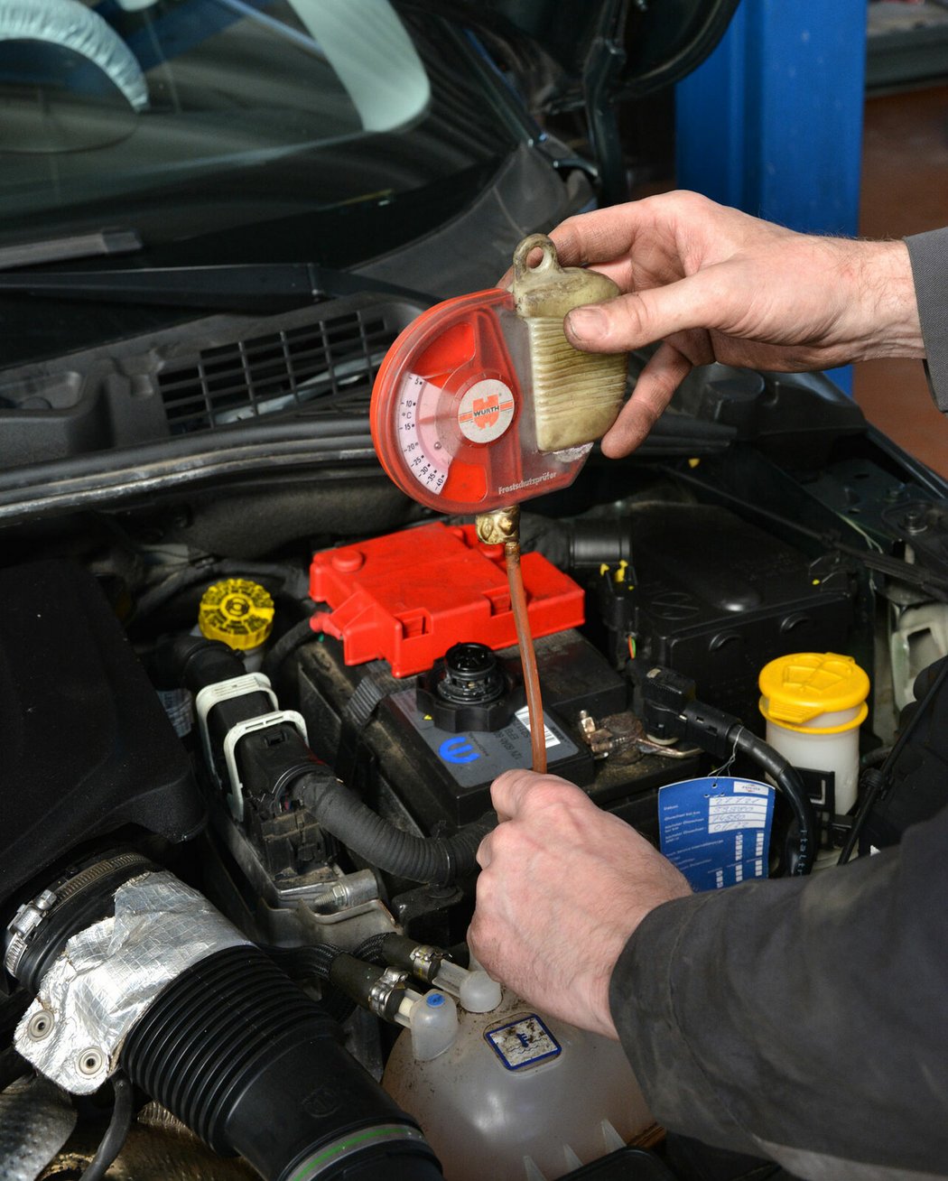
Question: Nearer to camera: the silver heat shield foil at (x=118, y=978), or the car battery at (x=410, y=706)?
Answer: silver heat shield foil

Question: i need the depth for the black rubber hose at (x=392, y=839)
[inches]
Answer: 41.6

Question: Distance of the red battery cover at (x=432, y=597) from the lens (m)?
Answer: 1.203

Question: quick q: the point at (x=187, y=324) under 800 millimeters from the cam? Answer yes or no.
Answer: no

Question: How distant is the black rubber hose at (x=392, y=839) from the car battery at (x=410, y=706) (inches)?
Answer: 5.1

